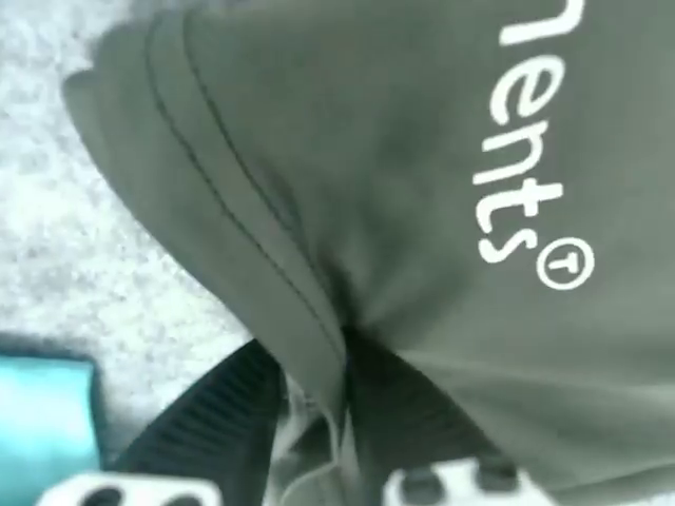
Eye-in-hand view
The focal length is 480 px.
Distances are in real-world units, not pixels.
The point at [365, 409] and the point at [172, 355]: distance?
Approximately 1.8 inches.
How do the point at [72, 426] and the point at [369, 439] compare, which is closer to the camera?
The point at [369, 439].
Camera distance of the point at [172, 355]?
Approximately 4.4 inches.
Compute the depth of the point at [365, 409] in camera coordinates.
Approximately 3.9 inches.
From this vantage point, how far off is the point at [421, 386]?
Approximately 4.1 inches.
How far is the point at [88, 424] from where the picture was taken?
Approximately 4.7 inches.
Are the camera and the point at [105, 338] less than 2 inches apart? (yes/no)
No.
